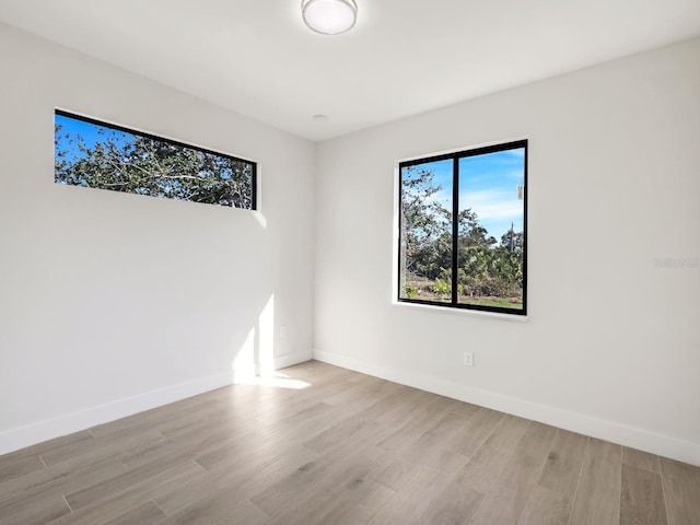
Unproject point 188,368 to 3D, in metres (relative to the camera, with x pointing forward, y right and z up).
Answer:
(3.19, -1.39, -0.91)

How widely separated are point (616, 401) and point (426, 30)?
2.71 meters

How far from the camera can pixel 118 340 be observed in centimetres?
274

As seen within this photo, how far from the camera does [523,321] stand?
2.88m

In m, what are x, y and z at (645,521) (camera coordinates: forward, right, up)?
(1.77, 1.42, -1.24)

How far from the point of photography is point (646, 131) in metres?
2.39

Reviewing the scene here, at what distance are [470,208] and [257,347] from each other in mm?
2467

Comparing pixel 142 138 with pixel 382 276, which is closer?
pixel 142 138

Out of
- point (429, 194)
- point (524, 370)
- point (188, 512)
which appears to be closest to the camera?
point (188, 512)

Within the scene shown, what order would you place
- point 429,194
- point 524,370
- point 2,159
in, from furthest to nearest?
point 429,194, point 524,370, point 2,159

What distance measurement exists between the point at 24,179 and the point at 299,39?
1.94m

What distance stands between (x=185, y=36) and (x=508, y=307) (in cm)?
304

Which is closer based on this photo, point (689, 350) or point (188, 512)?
point (188, 512)

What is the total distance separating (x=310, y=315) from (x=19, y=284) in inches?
104

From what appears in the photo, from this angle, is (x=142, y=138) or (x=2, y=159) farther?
(x=142, y=138)

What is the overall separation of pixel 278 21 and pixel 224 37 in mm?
405

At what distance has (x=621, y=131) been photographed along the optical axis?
2.47m

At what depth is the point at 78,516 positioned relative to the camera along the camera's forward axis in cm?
174

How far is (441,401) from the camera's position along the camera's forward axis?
10.4 ft

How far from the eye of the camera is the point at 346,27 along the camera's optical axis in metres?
2.13

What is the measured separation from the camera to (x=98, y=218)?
8.66 ft

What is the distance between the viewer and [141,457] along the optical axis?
2250mm

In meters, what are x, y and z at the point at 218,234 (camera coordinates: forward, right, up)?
(3.38, -1.21, 0.26)
